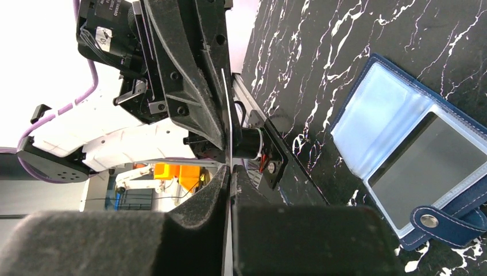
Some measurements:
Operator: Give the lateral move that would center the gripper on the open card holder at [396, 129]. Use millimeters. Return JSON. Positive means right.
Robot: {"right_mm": 143}
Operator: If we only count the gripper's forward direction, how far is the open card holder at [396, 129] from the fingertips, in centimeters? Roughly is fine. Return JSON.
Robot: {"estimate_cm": 6}
